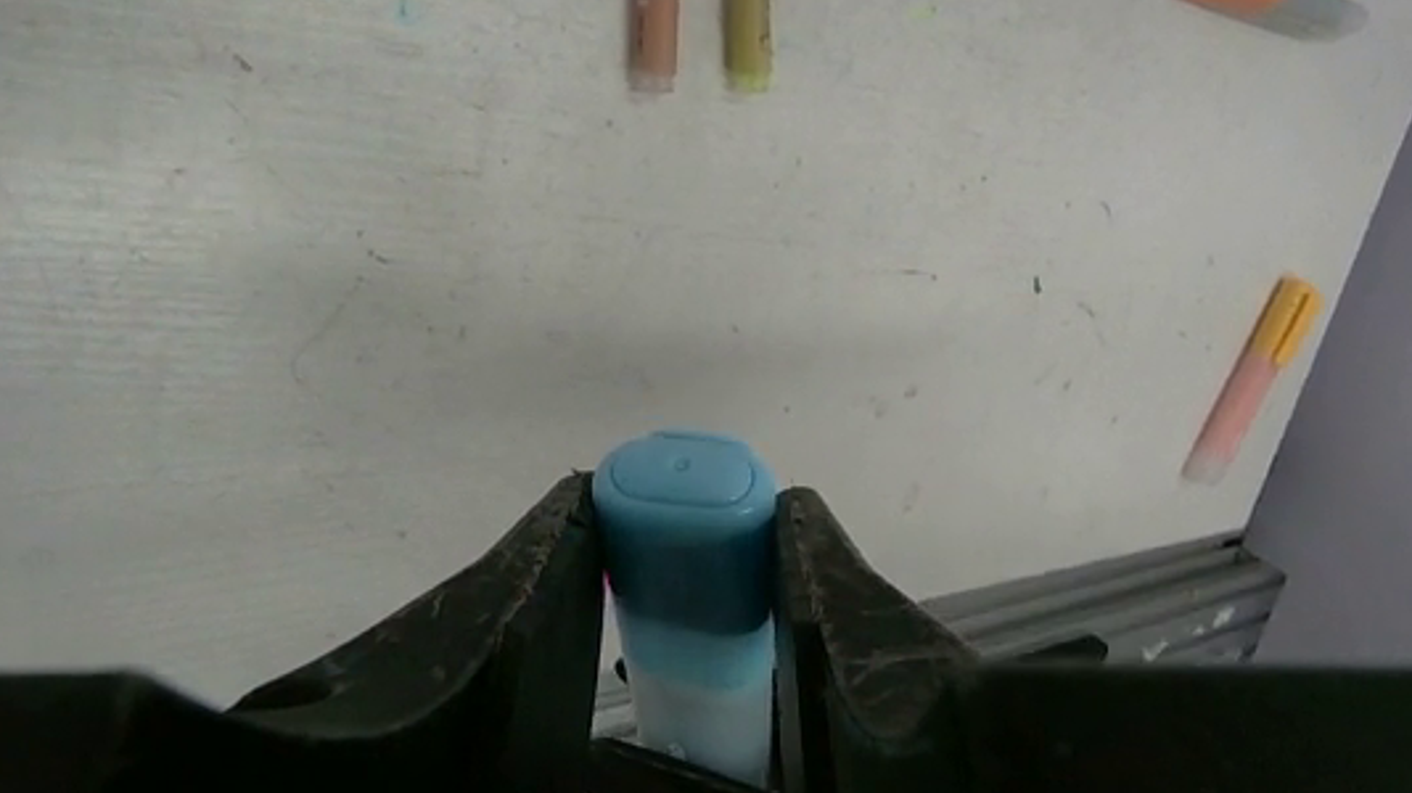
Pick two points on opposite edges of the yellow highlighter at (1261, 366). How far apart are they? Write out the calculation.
True size ≈ 11.6 cm
Endpoints: (1201, 483), (1305, 284)
Size in the image = √((1305 - 1201)² + (483 - 284)²) = 225 px
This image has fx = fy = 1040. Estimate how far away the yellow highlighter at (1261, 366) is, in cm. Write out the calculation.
Depth = focal length · true size / size in the image = 1040 · 11.6 / 225 = 53.6 cm
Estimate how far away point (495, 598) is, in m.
0.10
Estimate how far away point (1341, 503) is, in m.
0.65
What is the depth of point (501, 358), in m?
0.30
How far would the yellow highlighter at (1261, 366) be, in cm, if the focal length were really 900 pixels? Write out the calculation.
Depth = focal length · true size / size in the image = 900 · 11.6 / 225 = 46.4 cm
